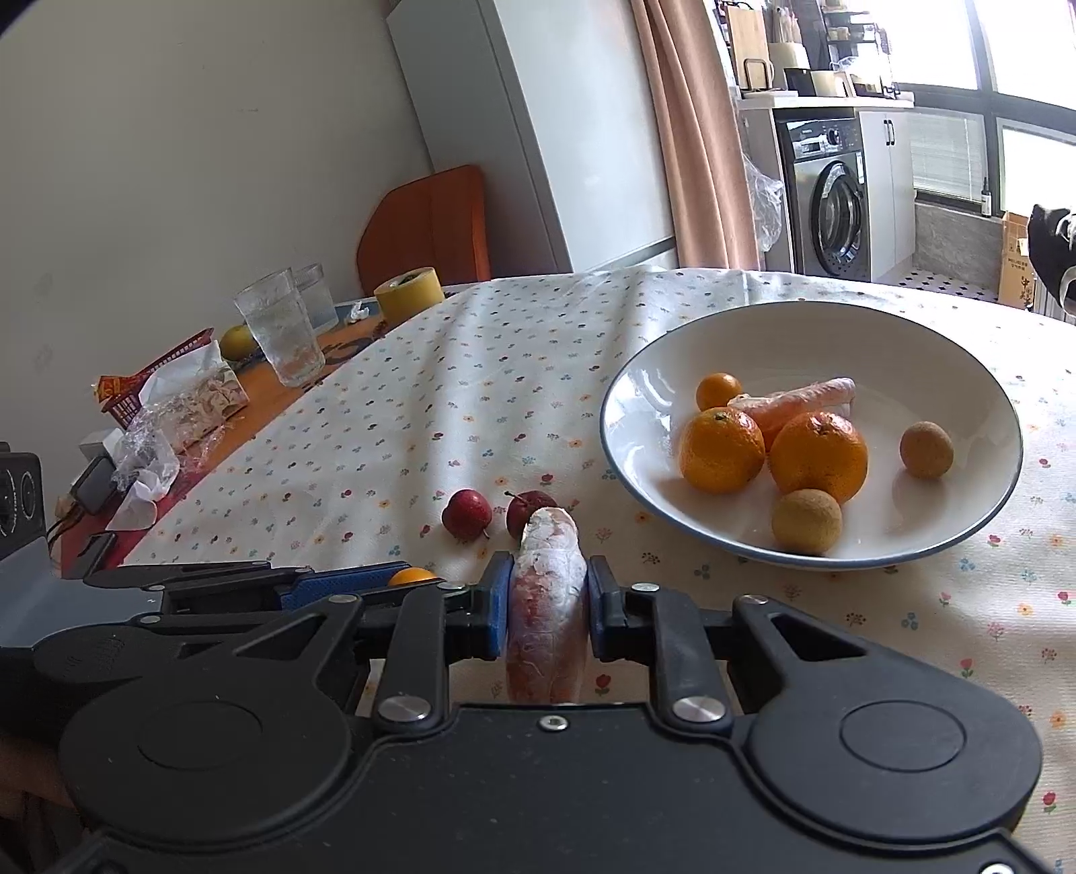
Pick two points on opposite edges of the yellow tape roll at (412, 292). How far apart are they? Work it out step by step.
True span ≈ 7.7 cm
Edge pixels: (380, 309), (438, 280)
Span in the image = √((438 - 380)² + (309 - 280)²) = 65 px
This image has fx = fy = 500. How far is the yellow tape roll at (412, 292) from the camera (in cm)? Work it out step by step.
Distance = focal length × true span / span in the image = 500 × 7.7 / 65 = 59.2 cm
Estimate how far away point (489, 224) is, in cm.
115.0
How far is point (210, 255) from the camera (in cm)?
100.3
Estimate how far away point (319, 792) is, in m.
0.039
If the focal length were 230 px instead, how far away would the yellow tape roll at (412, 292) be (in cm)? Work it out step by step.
Distance = focal length × true span / span in the image = 230 × 7.7 / 65 = 27.2 cm
